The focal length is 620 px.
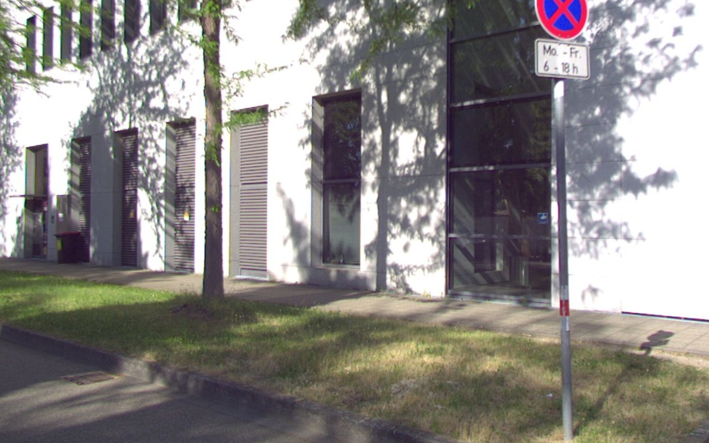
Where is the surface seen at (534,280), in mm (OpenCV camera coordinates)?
(4252, 1353, 14709)

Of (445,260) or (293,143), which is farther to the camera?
(293,143)

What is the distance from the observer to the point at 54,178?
74.9 feet

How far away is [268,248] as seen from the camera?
15.1 m

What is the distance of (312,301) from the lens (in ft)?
36.5

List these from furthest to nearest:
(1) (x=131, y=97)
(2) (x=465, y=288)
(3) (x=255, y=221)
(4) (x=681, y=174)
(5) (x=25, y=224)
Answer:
(5) (x=25, y=224) → (1) (x=131, y=97) → (3) (x=255, y=221) → (2) (x=465, y=288) → (4) (x=681, y=174)

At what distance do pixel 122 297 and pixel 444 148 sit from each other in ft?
21.5

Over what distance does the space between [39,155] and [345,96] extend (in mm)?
16624

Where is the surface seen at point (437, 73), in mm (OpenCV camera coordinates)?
(1580, -2743, 11827)

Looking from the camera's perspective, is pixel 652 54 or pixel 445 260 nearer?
pixel 652 54

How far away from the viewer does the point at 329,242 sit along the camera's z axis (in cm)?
1451

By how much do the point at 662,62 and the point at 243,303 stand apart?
7564 mm

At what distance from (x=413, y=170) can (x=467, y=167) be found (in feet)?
3.80

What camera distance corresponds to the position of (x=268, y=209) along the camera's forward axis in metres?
15.0

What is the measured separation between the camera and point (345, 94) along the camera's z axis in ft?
45.3

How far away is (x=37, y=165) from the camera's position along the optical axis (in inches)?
985

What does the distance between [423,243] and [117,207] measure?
1212cm

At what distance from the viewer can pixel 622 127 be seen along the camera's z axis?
9.55m

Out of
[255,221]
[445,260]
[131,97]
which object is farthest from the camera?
[131,97]

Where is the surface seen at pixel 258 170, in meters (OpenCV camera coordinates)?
(-2.41, -1.25, 15.75)

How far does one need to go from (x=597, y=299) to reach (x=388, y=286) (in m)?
4.20

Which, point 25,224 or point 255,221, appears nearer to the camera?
point 255,221

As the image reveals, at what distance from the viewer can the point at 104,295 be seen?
12.0m
